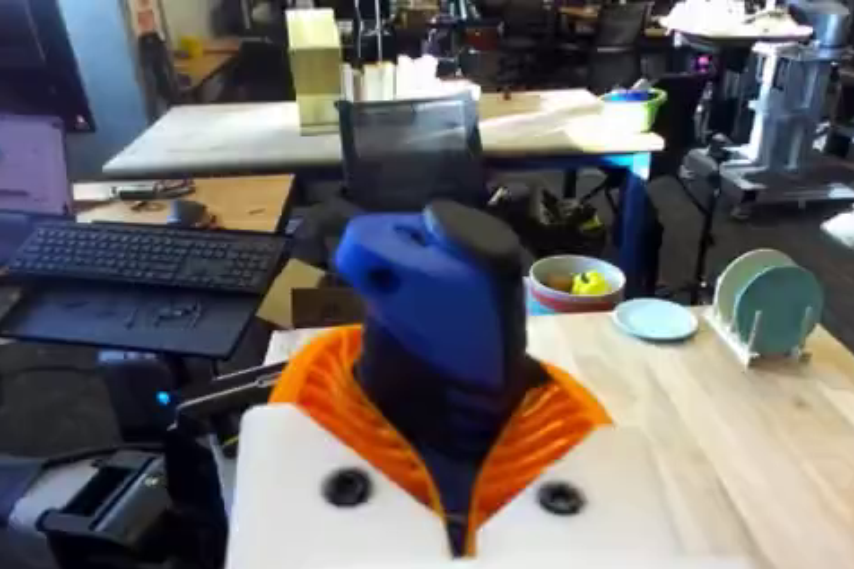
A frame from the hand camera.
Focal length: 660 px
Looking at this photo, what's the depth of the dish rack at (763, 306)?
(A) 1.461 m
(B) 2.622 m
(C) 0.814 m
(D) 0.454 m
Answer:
(C)
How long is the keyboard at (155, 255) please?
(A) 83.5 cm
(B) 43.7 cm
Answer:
(B)
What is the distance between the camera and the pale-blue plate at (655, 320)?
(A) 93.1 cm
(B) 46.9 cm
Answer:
(A)
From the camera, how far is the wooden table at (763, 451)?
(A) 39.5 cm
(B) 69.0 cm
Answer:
(B)
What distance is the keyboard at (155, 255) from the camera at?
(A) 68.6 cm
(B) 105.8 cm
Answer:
(B)
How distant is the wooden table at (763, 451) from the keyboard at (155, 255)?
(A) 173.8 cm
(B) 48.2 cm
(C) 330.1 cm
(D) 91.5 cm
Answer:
(D)
